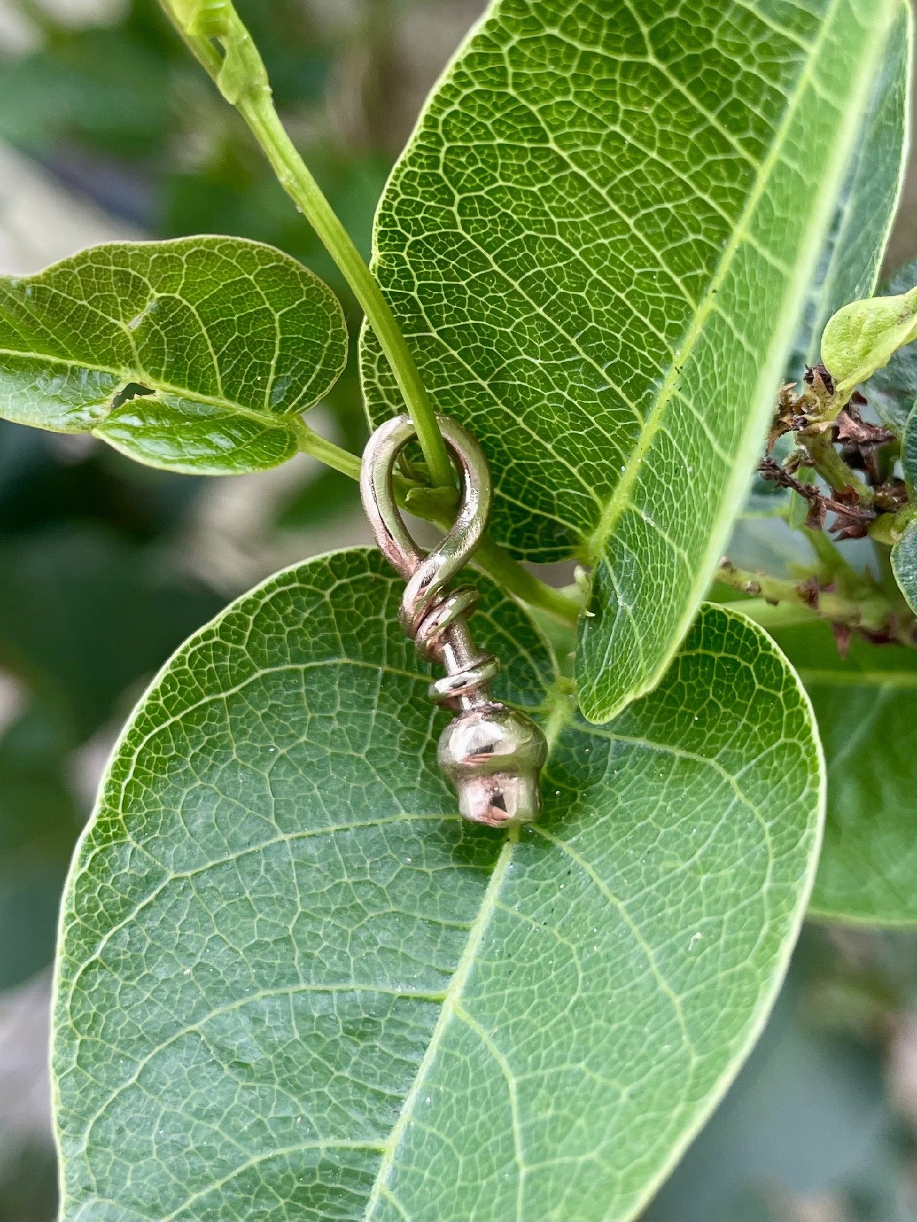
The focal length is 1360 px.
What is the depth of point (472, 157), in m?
0.07
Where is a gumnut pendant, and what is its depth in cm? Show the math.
Position in the image: (444, 635)
Opposite edges: (400, 415), (506, 826)
Size in the image = sqrt((506 - 400)**2 + (826 - 415)**2) = 424 px
True size ~ 2.5 cm
Distance = focal length * true size / size in the image = 1360 * 2.5 / 424 = 8.0 cm
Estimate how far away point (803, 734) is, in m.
0.07
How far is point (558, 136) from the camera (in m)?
0.07
